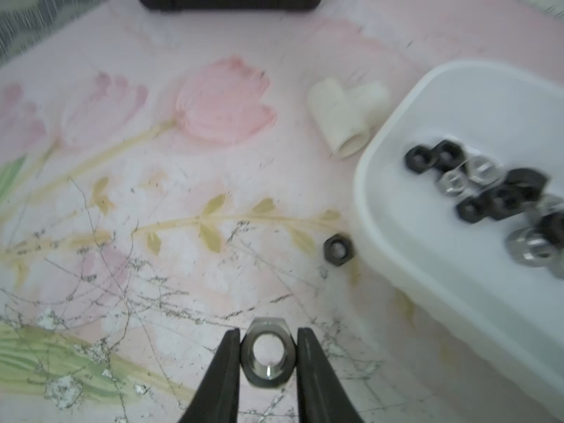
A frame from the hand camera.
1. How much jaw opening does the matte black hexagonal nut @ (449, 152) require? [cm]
2.4
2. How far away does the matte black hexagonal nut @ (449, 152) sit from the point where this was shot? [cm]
21.3
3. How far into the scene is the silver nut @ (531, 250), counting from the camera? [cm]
18.4
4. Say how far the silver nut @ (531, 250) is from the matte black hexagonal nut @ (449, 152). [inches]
3.7
